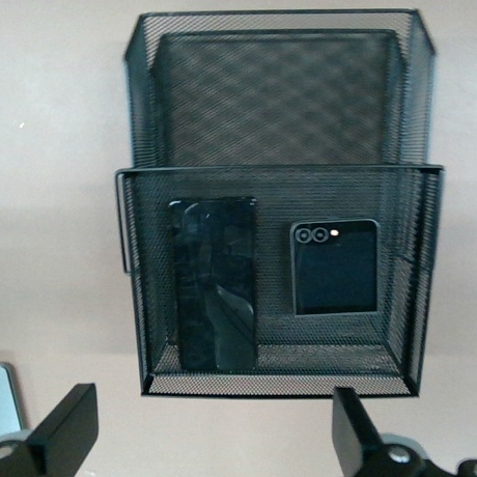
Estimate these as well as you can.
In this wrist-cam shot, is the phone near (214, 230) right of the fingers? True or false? false
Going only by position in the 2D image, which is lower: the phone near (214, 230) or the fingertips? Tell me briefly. In the 2D image, the fingertips appear lower than the phone near (214, 230).
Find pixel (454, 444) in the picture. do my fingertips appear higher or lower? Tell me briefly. In the picture, the fingertips appear higher than pixel (454, 444).
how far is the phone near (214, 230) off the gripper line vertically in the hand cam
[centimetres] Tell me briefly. 5.6cm up.
